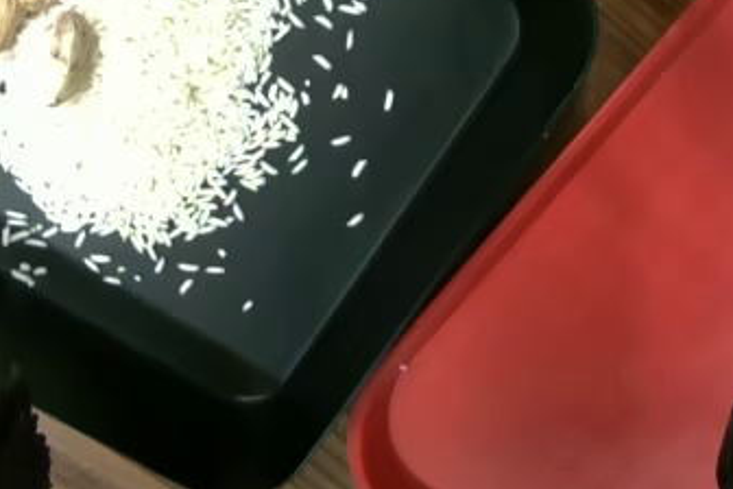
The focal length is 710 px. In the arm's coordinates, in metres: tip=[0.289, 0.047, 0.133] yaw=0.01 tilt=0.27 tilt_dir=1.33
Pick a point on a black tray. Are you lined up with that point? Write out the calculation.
Black tray: pixel (203, 385)
Spot straight below the gripper: (351, 207)
Error right in the picture ≈ -0.052 m
Error up in the picture ≈ -0.062 m
Picture right, in the arm's axes = (cos(yaw), sin(yaw)) = (cos(0.01), sin(0.01)) = (1.000, 0.010)
Picture up, in the arm's axes = (-sin(yaw), cos(yaw)) = (-0.010, 1.000)
Move = error right × picture right + error up × picture up = -0.052 × (1.000, 0.010) + (-0.062) × (-0.010, 1.000) = (-0.051, -0.063) m
Goal = tip + move = (0.289, 0.047) + (-0.051, -0.063) = (0.238, -0.016) m
Distance to move = √((-0.051)² + (-0.063)²) = 0.081 m
Lined up (within 0.02 m)? 0.081 ≥ 0.02, so no
